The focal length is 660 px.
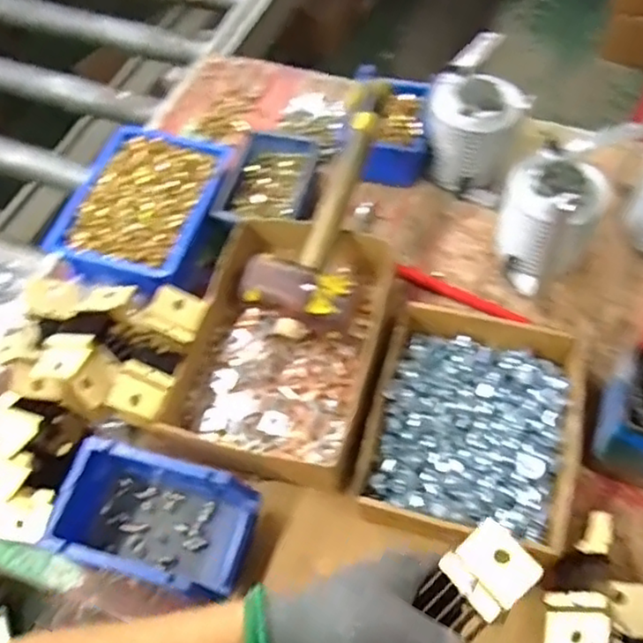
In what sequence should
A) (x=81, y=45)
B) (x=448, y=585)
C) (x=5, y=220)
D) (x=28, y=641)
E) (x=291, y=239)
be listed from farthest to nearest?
1. (x=81, y=45)
2. (x=5, y=220)
3. (x=291, y=239)
4. (x=448, y=585)
5. (x=28, y=641)

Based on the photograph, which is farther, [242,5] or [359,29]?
[359,29]

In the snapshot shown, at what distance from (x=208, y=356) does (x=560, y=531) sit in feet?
1.255

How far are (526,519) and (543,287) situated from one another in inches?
9.61

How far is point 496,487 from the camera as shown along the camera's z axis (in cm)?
61.0

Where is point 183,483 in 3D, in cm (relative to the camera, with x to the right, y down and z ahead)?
(-13.1, 15.4, 62.7)

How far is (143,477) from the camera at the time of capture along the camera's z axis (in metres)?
0.634

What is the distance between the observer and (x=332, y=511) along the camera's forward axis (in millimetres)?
617

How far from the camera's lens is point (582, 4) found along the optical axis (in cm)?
228.8

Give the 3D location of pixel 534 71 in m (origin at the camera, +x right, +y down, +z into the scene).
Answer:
(0.655, -0.766, 2.035)

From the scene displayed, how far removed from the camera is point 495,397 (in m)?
0.656

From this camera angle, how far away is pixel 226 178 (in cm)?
77.9

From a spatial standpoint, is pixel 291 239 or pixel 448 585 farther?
pixel 291 239

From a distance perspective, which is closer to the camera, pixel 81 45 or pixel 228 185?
pixel 228 185

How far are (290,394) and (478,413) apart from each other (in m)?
0.187

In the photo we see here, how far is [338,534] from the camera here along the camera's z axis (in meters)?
0.606

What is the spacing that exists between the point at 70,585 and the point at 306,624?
317mm

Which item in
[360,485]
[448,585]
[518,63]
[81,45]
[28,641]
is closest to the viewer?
[28,641]

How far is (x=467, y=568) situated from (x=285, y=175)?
550 millimetres

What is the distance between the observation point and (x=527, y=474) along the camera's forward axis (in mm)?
616

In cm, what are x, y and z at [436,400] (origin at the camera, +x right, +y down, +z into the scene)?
(11.4, 7.8, 65.6)

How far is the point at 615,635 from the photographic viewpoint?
52.1 cm

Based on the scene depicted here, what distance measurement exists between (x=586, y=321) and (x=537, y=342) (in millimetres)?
97
